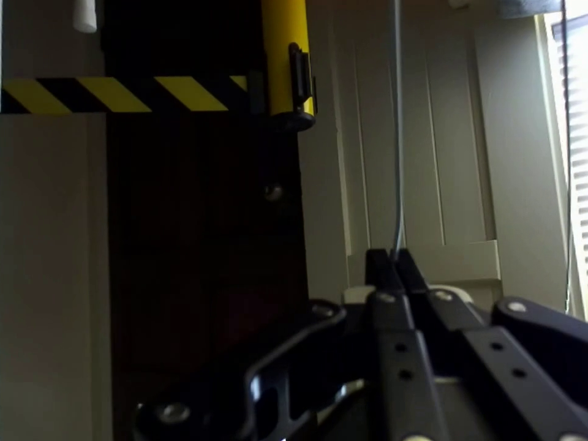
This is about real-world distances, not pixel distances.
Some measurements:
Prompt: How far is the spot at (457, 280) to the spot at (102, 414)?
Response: 135.6 centimetres

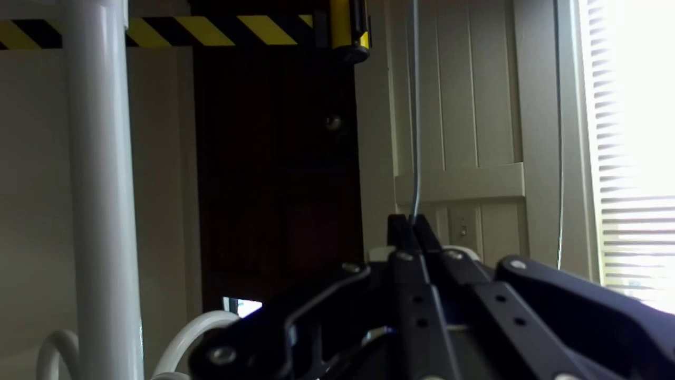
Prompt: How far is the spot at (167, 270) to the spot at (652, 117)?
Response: 173.8 centimetres

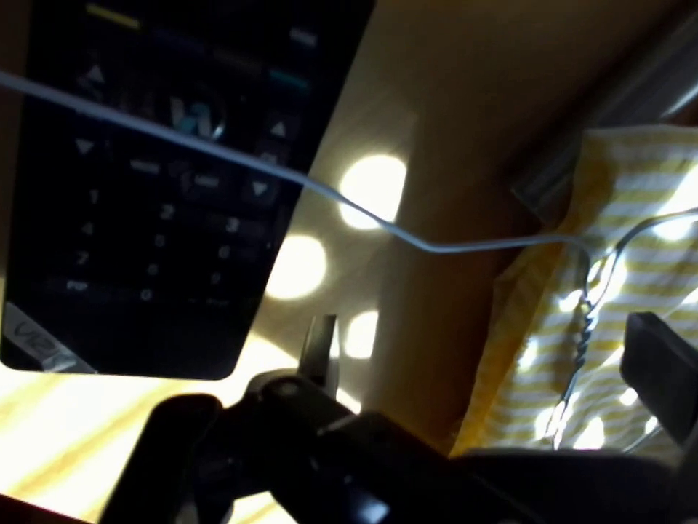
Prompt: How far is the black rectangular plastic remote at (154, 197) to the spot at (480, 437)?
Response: 13.9 centimetres

